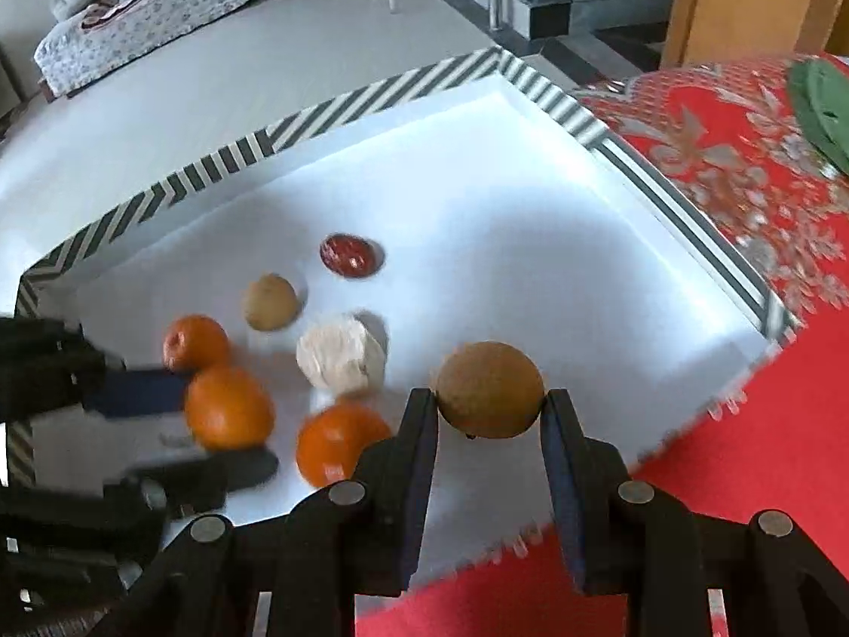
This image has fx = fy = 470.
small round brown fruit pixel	(490, 390)
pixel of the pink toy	Not found.
